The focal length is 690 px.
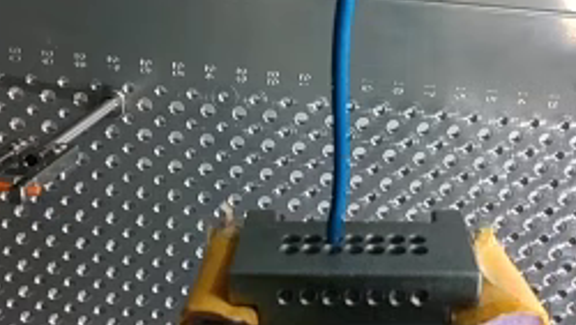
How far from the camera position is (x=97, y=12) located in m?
0.43

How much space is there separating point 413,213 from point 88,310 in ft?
0.78

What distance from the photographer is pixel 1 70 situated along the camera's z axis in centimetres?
44.9

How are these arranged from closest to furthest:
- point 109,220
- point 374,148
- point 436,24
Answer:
point 436,24
point 374,148
point 109,220

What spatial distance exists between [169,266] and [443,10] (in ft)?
0.82

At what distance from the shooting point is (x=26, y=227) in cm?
48.2

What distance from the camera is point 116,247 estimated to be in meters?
0.49

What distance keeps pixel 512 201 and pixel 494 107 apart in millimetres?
67

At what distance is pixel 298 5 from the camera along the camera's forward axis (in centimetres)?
42.4

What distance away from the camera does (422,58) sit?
1.405 feet

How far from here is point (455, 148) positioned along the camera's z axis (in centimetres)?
44.5

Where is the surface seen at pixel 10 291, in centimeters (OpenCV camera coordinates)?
(-19.0, 8.9, 49.8)

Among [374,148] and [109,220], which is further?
[109,220]

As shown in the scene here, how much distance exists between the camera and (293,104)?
444 mm

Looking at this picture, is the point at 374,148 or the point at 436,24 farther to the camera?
the point at 374,148

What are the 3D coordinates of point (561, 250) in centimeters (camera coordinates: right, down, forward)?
(18.7, 6.0, 46.3)

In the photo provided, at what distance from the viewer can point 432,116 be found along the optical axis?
17.30 inches

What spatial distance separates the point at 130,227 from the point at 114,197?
23 millimetres

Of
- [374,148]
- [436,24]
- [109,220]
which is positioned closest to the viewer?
[436,24]

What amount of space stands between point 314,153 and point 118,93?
129 millimetres

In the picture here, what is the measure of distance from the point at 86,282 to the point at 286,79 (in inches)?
7.87

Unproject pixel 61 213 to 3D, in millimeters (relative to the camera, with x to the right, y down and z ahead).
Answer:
(-150, 34, 477)

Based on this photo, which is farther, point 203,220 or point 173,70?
point 203,220
